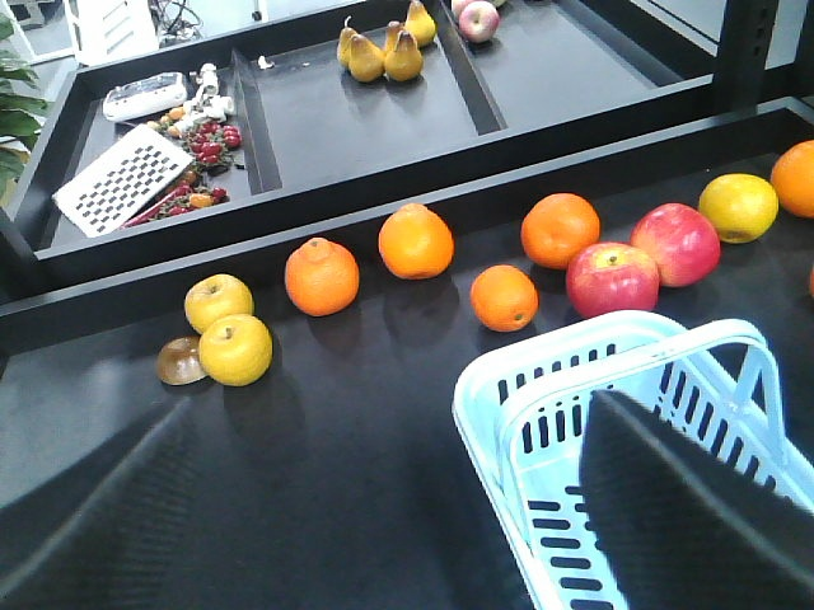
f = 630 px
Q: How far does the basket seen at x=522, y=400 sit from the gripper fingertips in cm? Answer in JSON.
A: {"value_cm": 25.6}
